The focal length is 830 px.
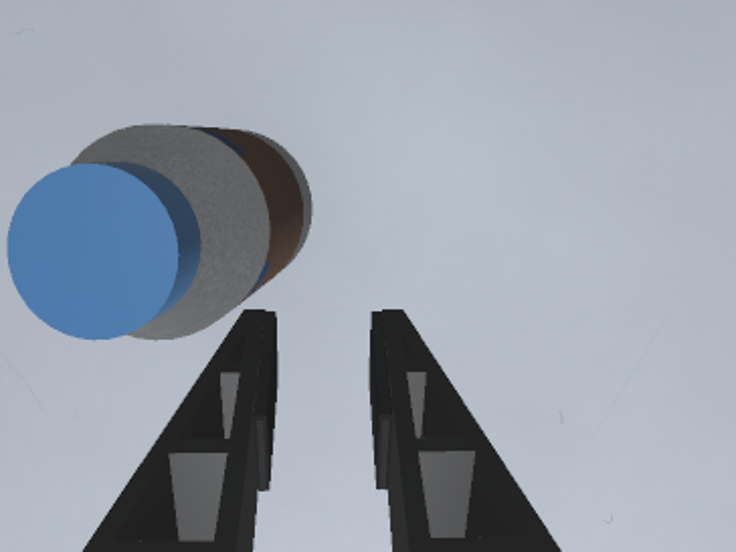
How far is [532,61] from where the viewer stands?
0.22 metres

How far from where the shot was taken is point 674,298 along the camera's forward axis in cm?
22.7

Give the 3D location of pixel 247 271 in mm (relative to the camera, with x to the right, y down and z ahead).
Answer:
(-24, -1, 166)

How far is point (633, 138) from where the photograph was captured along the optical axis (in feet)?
0.73

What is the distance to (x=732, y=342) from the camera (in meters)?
0.23

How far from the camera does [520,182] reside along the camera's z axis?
0.741 feet

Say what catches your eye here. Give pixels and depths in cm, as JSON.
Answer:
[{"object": "bottle", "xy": [158, 231], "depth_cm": 13.8}]

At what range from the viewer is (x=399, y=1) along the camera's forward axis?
0.22 meters

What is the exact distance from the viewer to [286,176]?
20.5 cm

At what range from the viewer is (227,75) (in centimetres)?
22.8
